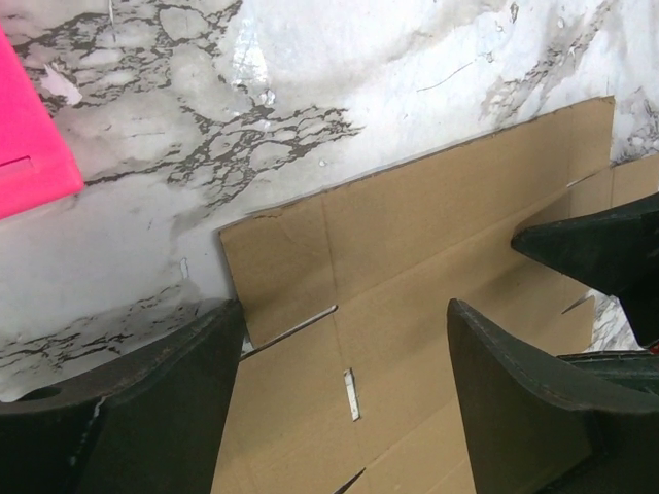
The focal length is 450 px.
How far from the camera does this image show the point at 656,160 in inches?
12.96

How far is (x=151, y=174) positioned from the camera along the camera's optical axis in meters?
0.130

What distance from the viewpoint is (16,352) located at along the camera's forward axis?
12.2cm

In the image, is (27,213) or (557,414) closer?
(557,414)

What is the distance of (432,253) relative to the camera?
206 mm

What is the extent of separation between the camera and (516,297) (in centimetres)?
25.7

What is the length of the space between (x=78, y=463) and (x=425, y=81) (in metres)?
0.167

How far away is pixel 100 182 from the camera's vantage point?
0.123 m

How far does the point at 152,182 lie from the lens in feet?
0.428

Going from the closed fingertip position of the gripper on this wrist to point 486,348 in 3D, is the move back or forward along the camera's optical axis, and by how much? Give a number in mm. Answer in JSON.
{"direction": "back", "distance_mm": 48}

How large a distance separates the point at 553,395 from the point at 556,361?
0.023 m

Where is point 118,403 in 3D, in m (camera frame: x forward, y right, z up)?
(0.075, -0.034, -0.026)

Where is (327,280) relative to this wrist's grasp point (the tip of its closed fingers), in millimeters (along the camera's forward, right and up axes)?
(26, -5, 8)

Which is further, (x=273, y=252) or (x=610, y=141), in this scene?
(x=610, y=141)

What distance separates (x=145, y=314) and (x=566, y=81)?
23.8cm

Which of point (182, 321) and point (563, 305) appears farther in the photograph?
point (563, 305)

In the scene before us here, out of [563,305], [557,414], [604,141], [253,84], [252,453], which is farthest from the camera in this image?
[563,305]

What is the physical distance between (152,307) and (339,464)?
0.119 meters

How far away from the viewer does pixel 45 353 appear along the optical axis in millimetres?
126

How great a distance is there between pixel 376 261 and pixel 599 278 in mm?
143

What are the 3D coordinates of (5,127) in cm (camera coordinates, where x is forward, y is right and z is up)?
(10.0, -6.8, 2.5)

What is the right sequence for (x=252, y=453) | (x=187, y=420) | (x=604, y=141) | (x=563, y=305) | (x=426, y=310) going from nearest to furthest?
(x=187, y=420), (x=252, y=453), (x=426, y=310), (x=604, y=141), (x=563, y=305)

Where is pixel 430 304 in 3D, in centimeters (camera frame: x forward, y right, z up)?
(21.3, 4.9, -2.8)

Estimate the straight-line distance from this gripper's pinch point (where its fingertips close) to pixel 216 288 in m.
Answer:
0.042

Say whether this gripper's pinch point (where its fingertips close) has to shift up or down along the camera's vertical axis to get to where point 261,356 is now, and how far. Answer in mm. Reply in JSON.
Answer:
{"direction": "down", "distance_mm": 20}

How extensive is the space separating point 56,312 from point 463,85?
0.564 feet

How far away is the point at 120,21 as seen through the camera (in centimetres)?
11.7
